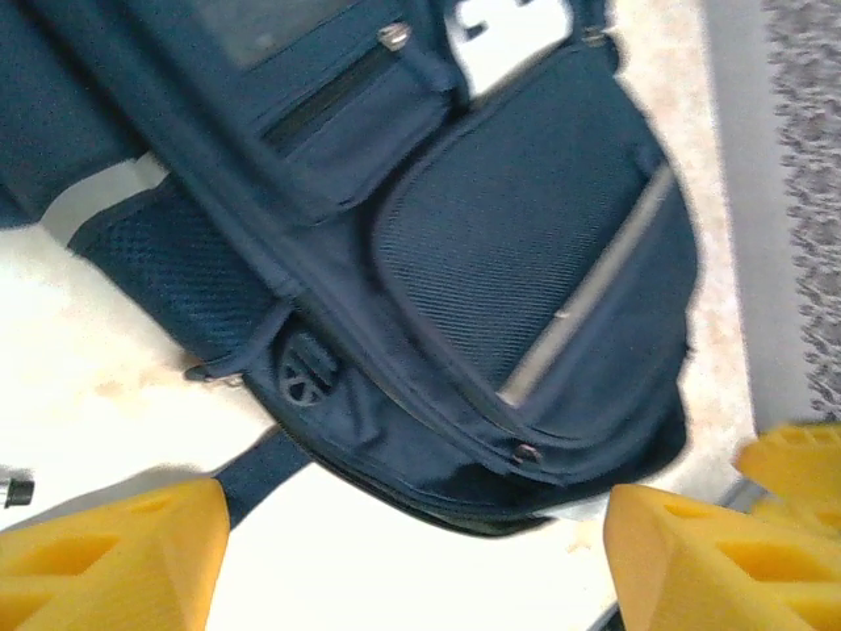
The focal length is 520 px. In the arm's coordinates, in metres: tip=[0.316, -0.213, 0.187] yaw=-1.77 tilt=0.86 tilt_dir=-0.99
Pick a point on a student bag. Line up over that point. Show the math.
Student bag: at (526, 263)
Going straight down, the gripper lands at: (169, 427)
Gap right in the picture ≈ 0.141 m
Gap up in the picture ≈ 0.079 m
Picture right, in the arm's axes = (cos(yaw), sin(yaw)) = (cos(-1.77), sin(-1.77)) = (-0.198, -0.980)
Picture up, in the arm's axes = (-sin(yaw), cos(yaw)) = (0.980, -0.198)
Move = gap right × picture right + gap up × picture up = 0.141 × (-0.198, -0.980) + 0.079 × (0.980, -0.198) = (0.050, -0.154) m
New position = tip + move = (0.316, -0.213) + (0.050, -0.154) = (0.366, -0.367) m
Distance to move = √(0.050² + (-0.154)²) = 0.162 m
Lined up to begin with (within 0.02 m)? 0.162 ≥ 0.02, so no
